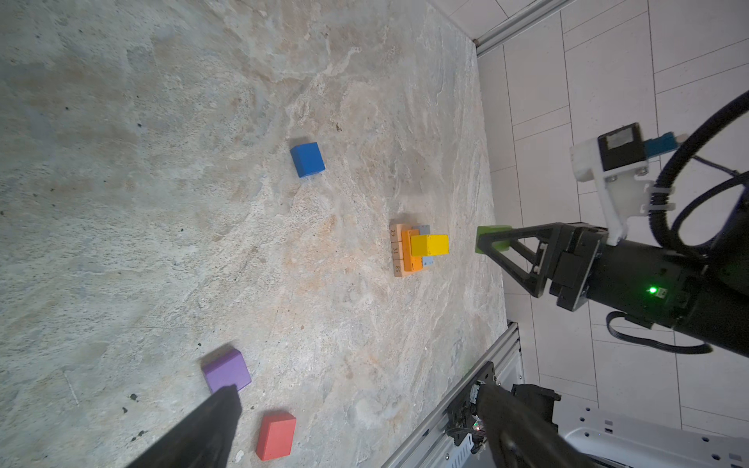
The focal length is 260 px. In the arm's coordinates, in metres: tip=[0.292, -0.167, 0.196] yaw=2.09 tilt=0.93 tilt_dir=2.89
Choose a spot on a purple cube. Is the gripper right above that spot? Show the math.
Purple cube: pixel (224, 373)
Spot straight below the gripper: (211, 337)
Error right in the image ~ 0.010 m
Error up in the image ~ -0.027 m
Image right, in the arm's axes = (cos(yaw), sin(yaw)) = (cos(2.09), sin(2.09)) = (-0.496, 0.868)
Image up, in the arm's axes = (-sin(yaw), cos(yaw)) = (-0.868, -0.496)
Move = error right * image right + error up * image up = 0.010 * (-0.496, 0.868) + (-0.027) * (-0.868, -0.496) = (0.018, 0.022) m
Goal = tip + move = (0.292, -0.167) + (0.018, 0.022) = (0.310, -0.145) m
Distance to move = sqrt(0.018**2 + 0.022**2) = 0.028 m
Lined up (within 0.02 m)? 0.028 >= 0.02, so no
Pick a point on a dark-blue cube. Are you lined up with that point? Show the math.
Dark-blue cube: pixel (305, 153)
Spot straight below the gripper: (211, 337)
Error right in the image ~ 0.075 m
Error up in the image ~ 0.177 m
Image right, in the arm's axes = (cos(yaw), sin(yaw)) = (cos(2.09), sin(2.09)) = (-0.496, 0.868)
Image up, in the arm's axes = (-sin(yaw), cos(yaw)) = (-0.868, -0.496)
Move = error right * image right + error up * image up = 0.075 * (-0.496, 0.868) + 0.177 * (-0.868, -0.496) = (-0.191, -0.023) m
Goal = tip + move = (0.292, -0.167) + (-0.191, -0.023) = (0.101, -0.190) m
Distance to move = sqrt((-0.191)**2 + (-0.023)**2) = 0.192 m
Lined up (within 0.02 m)? 0.192 >= 0.02, so no
